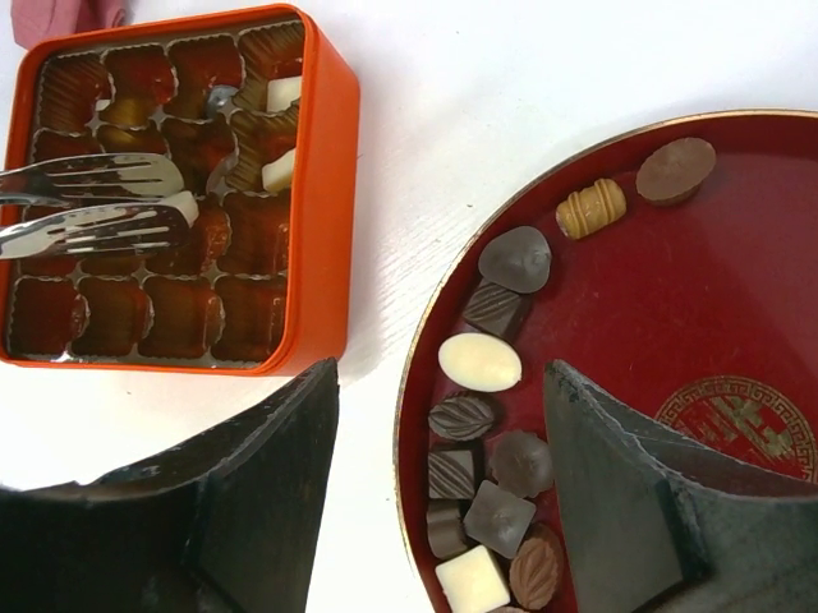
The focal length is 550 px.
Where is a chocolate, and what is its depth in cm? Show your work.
Position in the image: (517, 256)
Endpoints: (479, 259), (550, 259)
Size in pixels = 550 − 479 = 71 px
Real size ≈ 3.3 cm
Depth = focal length × real size ÷ size in pixels = 550 × 3.3 ÷ 71 = 25.6 cm
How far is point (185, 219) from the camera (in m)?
0.26
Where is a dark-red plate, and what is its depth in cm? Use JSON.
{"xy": [768, 307], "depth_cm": 24.9}
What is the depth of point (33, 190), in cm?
24.5
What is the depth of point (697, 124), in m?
0.25
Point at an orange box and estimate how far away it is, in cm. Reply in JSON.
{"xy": [226, 305], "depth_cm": 27.8}
